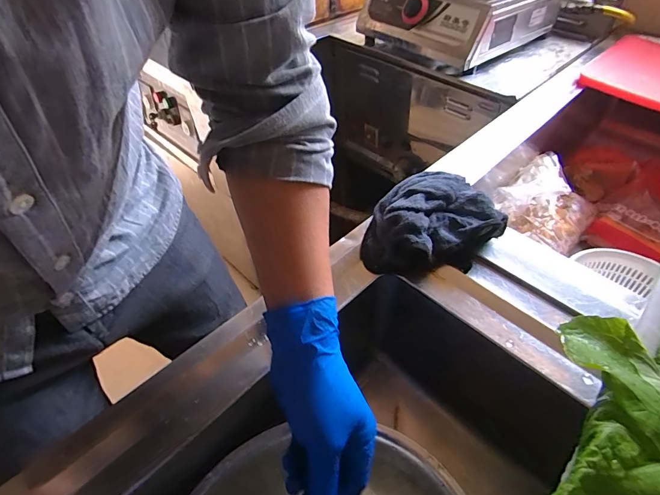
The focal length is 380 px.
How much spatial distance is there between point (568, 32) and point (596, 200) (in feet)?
1.44

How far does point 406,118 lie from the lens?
0.96m

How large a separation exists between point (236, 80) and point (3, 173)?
5.79 inches

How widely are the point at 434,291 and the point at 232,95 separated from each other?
0.27 metres

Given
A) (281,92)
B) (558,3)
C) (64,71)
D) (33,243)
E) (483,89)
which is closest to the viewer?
(64,71)

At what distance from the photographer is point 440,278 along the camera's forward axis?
0.41 metres

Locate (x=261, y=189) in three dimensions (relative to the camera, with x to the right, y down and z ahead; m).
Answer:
(-0.053, -0.047, 0.307)

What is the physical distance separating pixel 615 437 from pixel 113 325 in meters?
0.48

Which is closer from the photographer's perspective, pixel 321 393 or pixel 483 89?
pixel 321 393

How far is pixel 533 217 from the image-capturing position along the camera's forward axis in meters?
0.67

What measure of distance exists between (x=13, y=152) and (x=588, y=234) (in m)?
0.90

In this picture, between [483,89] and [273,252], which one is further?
[483,89]

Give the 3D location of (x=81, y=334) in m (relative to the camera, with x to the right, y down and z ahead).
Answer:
(-0.266, 0.093, 0.442)

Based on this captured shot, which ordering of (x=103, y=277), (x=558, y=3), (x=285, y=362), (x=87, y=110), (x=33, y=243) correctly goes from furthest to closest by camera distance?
(x=558, y=3) → (x=103, y=277) → (x=285, y=362) → (x=33, y=243) → (x=87, y=110)

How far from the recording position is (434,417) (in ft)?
1.64

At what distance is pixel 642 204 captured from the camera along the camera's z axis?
28.02 inches

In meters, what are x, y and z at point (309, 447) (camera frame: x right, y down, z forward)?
(-0.013, 0.149, 0.293)

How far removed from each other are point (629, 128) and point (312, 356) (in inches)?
46.30

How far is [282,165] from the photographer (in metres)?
0.30

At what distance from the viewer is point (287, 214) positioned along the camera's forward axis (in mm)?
305

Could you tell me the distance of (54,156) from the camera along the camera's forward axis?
195 mm

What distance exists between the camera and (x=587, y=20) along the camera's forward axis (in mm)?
880

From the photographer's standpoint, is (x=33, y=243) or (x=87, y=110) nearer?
(x=87, y=110)
